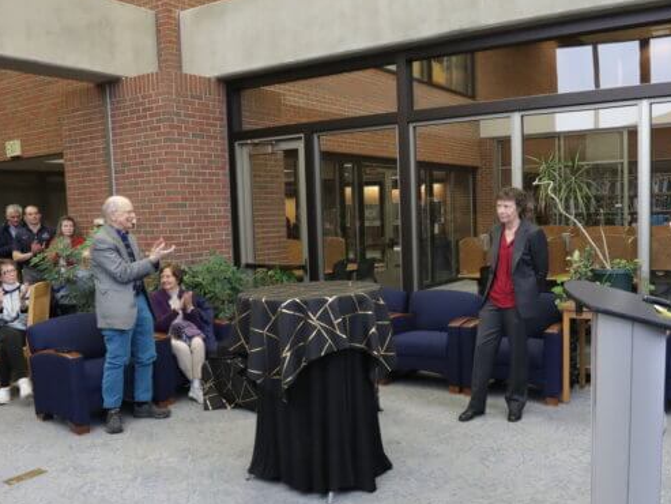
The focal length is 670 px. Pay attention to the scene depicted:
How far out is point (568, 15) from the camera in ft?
18.3

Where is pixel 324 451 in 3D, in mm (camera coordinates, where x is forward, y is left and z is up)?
(3736, 53, -1124)

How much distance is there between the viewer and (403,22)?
6.33m

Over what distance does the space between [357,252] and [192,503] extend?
15.1ft

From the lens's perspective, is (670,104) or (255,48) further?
(255,48)

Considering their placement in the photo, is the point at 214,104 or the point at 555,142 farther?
the point at 214,104

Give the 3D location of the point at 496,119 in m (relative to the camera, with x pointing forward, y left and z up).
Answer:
(6.25, -1.52, 1.24)

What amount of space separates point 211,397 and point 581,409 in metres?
3.02

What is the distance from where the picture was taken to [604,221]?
627cm

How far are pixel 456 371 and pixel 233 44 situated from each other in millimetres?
4260

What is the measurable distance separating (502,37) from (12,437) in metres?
5.22

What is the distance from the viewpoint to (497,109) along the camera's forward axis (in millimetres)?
6135

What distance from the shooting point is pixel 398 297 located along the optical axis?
664cm

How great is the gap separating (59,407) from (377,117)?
396cm

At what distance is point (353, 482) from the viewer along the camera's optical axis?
375 centimetres

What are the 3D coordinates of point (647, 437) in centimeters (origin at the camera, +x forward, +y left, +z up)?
(234, -114, -68)

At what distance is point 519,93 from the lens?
20.7ft

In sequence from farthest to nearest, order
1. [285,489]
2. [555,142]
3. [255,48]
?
[255,48], [555,142], [285,489]

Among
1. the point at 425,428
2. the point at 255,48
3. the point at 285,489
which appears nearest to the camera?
the point at 285,489

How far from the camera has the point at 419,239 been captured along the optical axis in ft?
22.7

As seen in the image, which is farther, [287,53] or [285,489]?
[287,53]

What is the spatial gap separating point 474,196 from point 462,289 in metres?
1.11

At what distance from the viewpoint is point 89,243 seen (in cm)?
600
